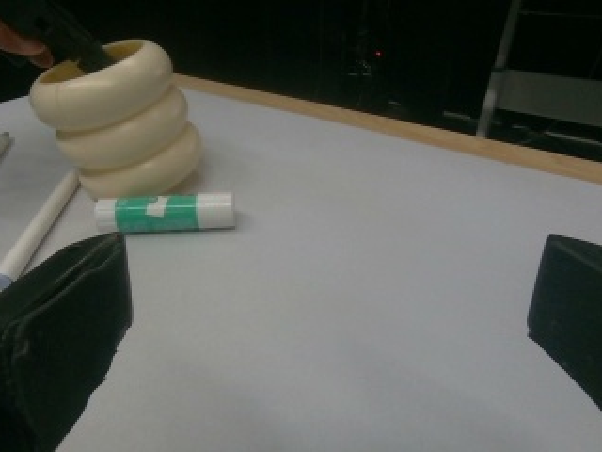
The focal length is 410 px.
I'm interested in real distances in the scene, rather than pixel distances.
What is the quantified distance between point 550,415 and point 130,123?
0.290 meters

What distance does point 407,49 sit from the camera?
1849 mm

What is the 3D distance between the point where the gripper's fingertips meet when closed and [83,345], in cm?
6.3

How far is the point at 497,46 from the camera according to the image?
1556 mm

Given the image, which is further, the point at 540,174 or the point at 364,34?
the point at 364,34

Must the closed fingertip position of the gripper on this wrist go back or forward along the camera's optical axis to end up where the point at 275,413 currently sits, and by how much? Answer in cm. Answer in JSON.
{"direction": "forward", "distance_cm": 7.1}

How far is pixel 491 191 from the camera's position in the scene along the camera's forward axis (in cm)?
34.1

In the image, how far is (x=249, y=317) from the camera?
0.753ft

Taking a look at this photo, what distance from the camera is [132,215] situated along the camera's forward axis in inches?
11.02

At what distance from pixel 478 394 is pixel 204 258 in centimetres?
17.6

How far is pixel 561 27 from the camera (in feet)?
4.792

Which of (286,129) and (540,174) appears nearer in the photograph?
(540,174)

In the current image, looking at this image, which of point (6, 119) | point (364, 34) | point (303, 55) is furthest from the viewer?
point (364, 34)

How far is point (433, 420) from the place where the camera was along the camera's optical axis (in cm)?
18.1

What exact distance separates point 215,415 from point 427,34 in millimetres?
1878

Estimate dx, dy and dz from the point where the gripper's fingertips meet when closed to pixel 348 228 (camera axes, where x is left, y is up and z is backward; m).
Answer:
(-0.029, 0.004, -0.186)

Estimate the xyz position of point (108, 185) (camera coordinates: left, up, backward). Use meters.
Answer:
(0.142, 0.030, -0.295)

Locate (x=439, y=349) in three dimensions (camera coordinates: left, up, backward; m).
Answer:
(-0.071, -0.064, -0.213)

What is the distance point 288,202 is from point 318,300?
0.357 ft

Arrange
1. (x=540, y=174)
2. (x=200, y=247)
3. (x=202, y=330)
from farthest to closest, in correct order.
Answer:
(x=540, y=174), (x=200, y=247), (x=202, y=330)

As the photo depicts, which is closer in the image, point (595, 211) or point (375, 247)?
point (375, 247)

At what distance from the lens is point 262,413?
18.4cm

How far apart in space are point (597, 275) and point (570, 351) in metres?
0.017

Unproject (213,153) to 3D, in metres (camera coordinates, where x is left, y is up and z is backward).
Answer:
(0.087, 0.072, -0.404)

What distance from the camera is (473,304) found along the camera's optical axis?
238 mm

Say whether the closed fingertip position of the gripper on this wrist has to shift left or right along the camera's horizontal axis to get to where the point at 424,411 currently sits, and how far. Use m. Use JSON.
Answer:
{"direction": "right", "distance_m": 0.050}

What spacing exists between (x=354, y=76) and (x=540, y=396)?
5.868 feet
